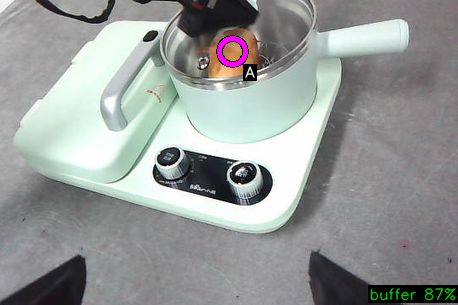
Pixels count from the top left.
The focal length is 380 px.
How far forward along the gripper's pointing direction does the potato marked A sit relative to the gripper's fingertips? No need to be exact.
29 cm
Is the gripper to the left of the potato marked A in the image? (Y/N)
Y
